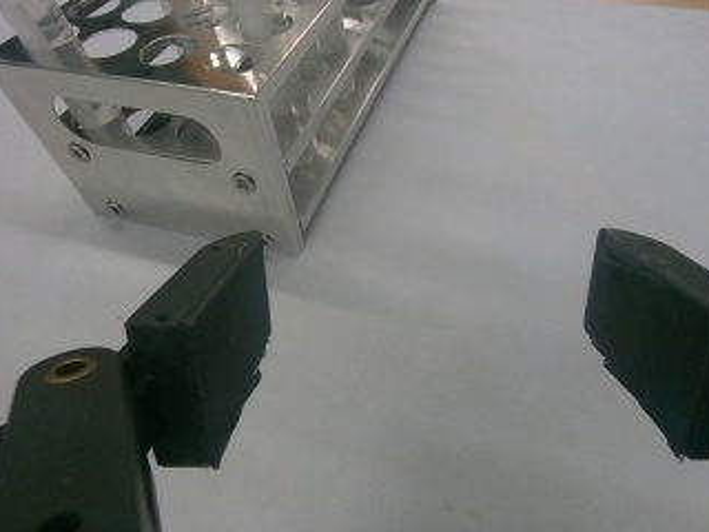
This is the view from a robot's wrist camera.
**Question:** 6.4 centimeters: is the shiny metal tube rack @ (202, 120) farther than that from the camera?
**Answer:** Yes.

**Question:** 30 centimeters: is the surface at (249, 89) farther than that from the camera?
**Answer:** No.

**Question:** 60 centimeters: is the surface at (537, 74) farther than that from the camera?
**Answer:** No.

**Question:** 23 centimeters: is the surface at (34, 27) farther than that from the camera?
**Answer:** No.

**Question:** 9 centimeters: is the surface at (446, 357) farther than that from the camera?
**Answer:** Yes.

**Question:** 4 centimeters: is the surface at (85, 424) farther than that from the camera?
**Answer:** Yes.

